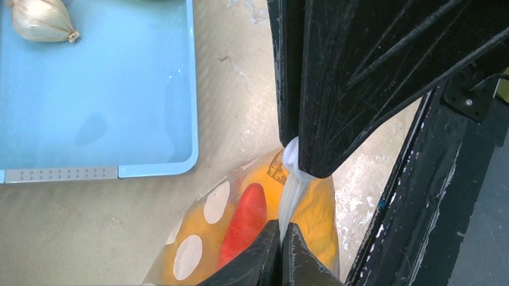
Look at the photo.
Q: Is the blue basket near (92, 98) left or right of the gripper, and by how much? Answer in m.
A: I'd say 0.219m left.
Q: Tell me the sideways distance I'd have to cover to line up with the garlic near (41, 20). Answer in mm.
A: Roughly 247mm left.
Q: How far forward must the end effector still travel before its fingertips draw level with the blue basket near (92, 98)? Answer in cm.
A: I'd say 20.9cm.
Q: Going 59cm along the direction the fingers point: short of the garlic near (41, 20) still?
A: No.
